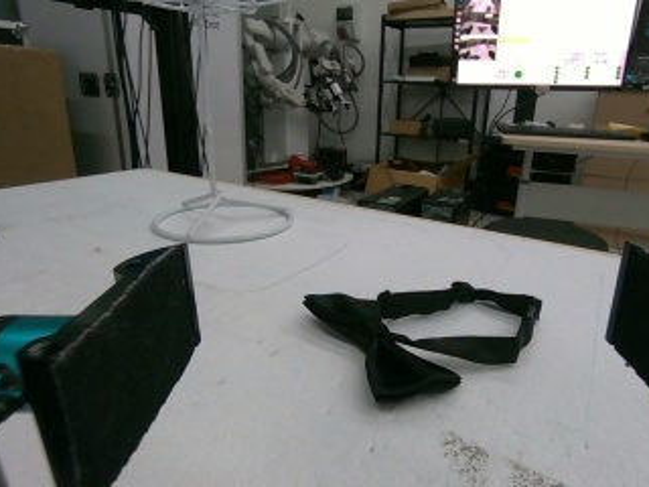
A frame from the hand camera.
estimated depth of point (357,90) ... 343 centimetres
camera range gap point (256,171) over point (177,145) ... 172 centimetres
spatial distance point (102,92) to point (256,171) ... 112 centimetres
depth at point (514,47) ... 155 centimetres
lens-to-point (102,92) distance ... 212 centimetres
